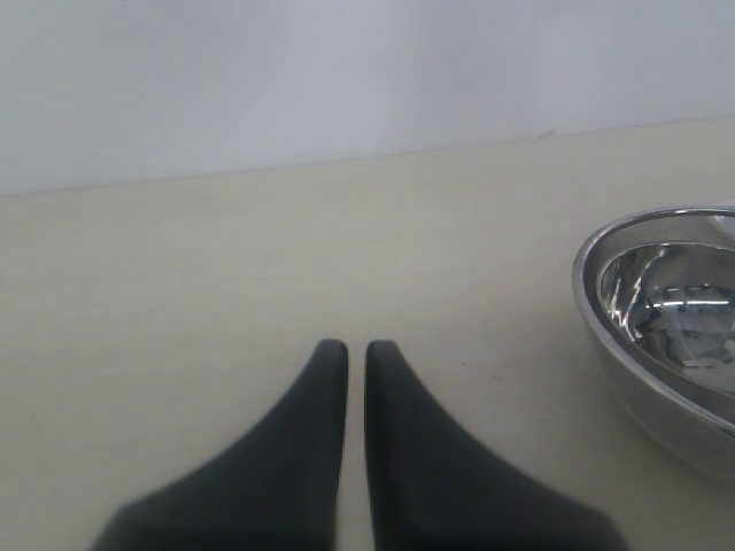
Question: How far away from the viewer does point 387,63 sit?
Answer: Maybe 26.2 in.

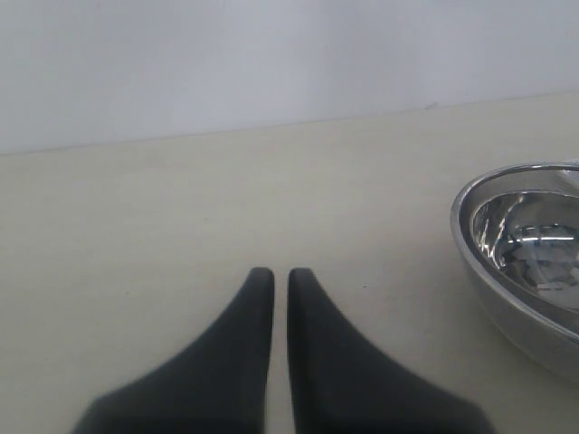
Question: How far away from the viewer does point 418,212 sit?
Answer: Maybe 19.0 in.

